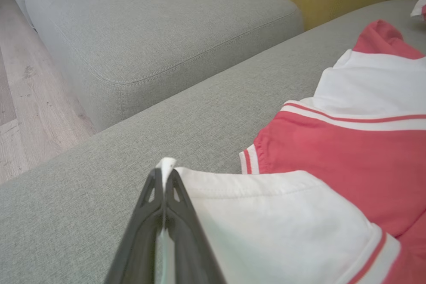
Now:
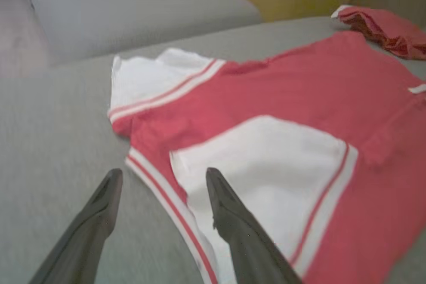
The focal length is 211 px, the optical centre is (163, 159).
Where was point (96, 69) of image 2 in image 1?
[143, 157]
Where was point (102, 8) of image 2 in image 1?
[118, 40]
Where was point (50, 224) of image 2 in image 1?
out of view
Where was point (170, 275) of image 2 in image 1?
out of view
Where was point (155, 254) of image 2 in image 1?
out of view
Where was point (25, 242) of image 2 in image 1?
out of view
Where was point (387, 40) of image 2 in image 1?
out of view
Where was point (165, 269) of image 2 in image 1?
out of view
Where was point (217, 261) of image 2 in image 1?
out of view
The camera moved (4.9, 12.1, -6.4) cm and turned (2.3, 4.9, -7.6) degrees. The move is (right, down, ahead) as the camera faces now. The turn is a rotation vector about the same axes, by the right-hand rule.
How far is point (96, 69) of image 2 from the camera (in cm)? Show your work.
Same point in image 1: (143, 157)
Lens distortion: small
Without the rotation = (143, 157) rotated by (-2.3, -4.9, 7.6) degrees = (125, 162)
Shift in y = 162 − 69 = 93 px
Pixels from centre = 162 − 159 = 3 px
Depth = (focal length × move down − pixels from centre × move ahead) ÷ shift = (211 × 12.1 − 3 × (-6.4)) ÷ 93 = (2553.1 − (-19.2)) ÷ 93 = 2572.3 ÷ 93 = 27.7 cm
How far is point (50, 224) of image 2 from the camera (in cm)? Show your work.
Same point in image 1: out of view, so can't triangulate
Depth by eye ≈ 14.4 cm
